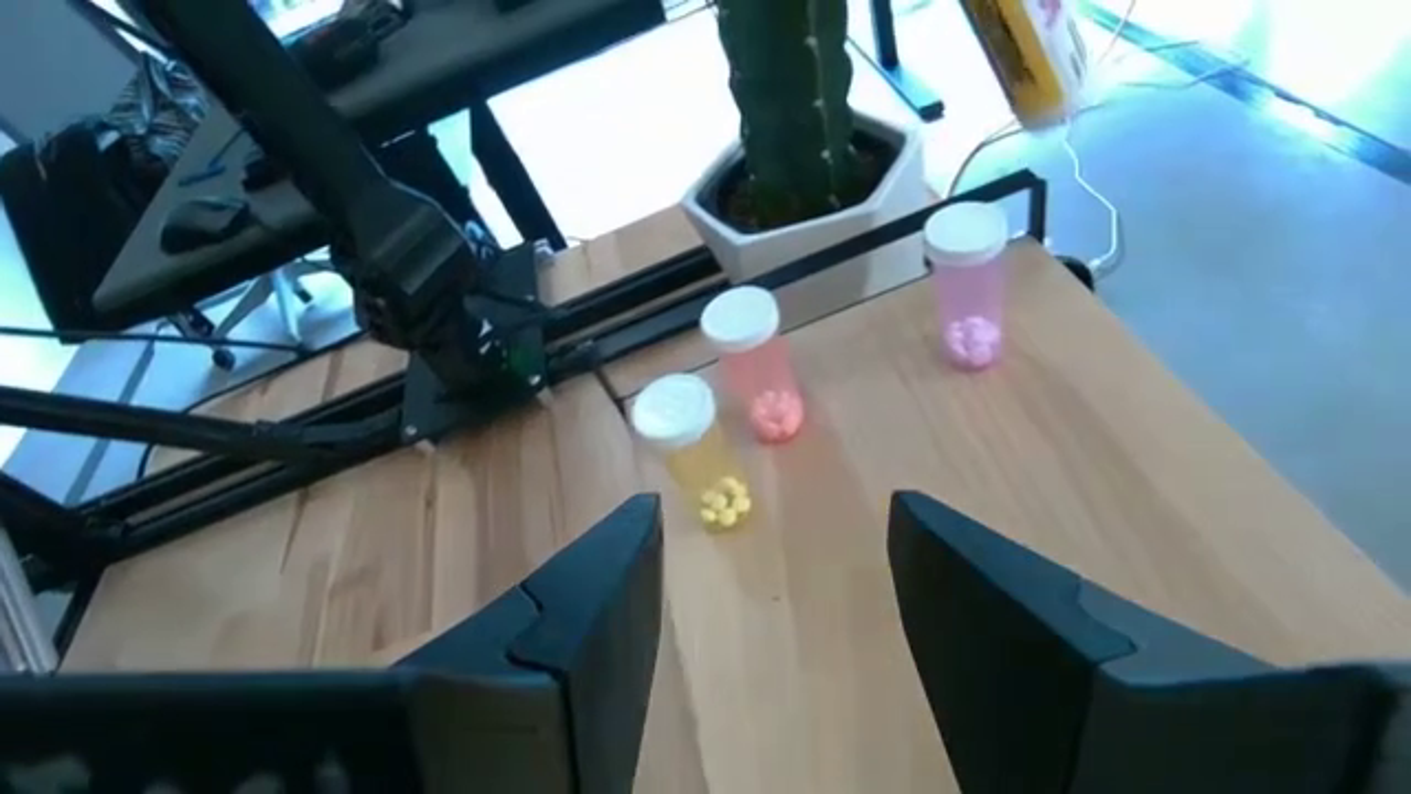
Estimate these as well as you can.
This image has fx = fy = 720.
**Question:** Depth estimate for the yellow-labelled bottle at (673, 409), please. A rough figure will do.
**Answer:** roughly 23cm

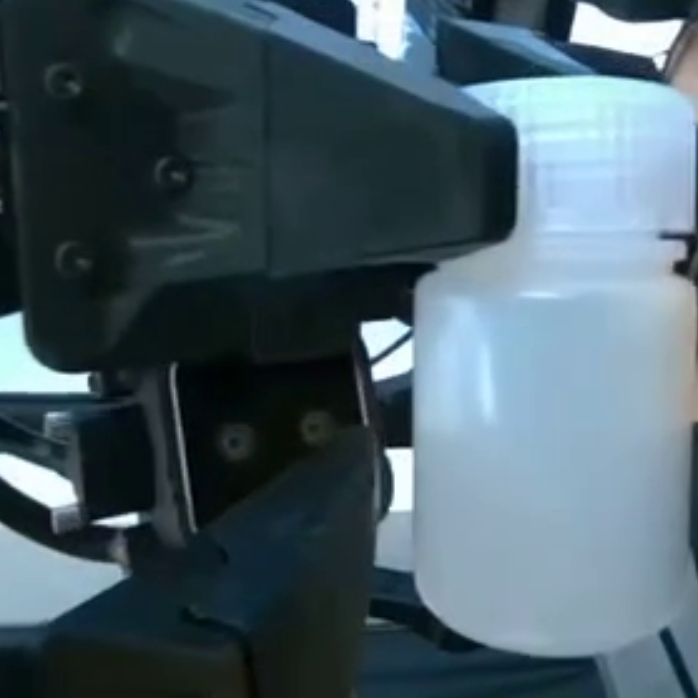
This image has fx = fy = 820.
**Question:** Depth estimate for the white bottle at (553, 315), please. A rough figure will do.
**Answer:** roughly 10cm

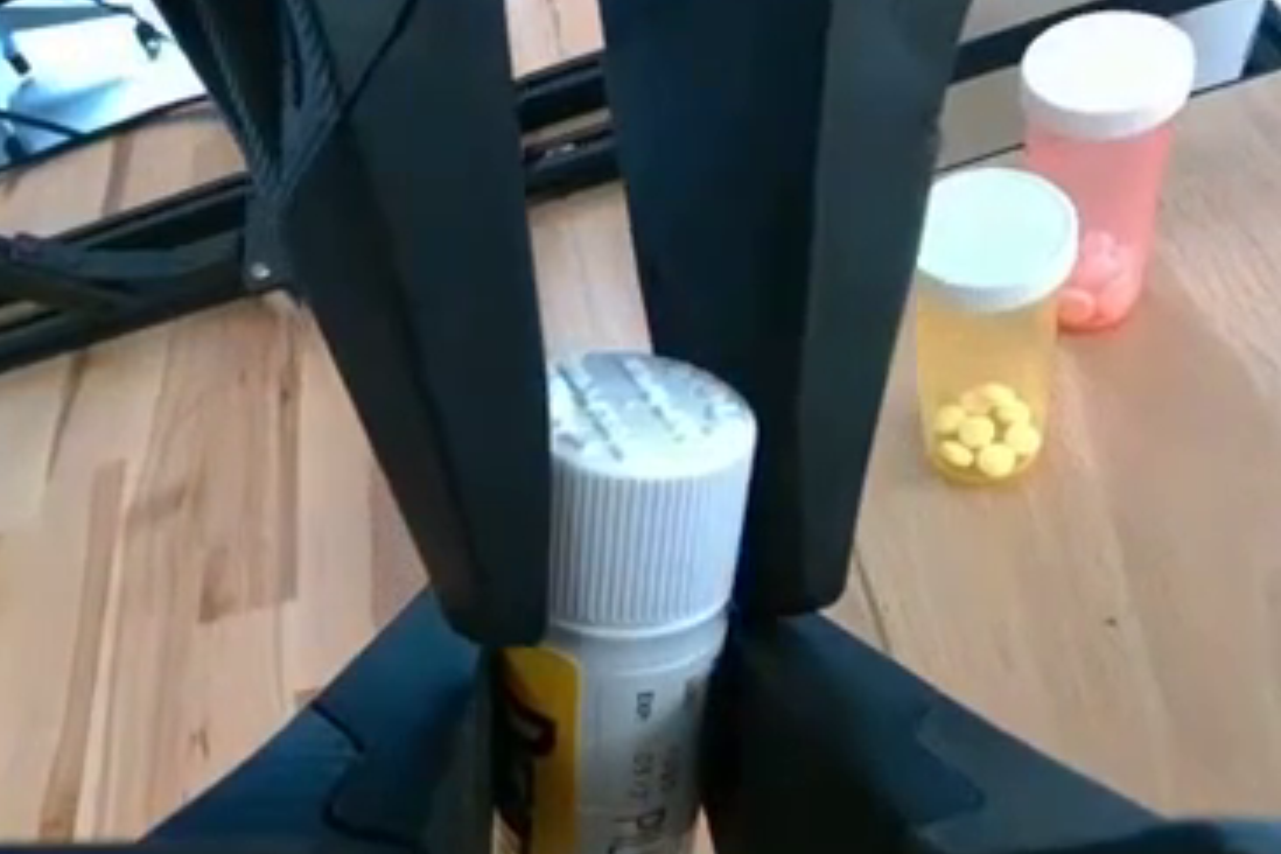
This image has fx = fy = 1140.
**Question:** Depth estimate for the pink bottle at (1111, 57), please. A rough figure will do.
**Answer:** roughly 20cm

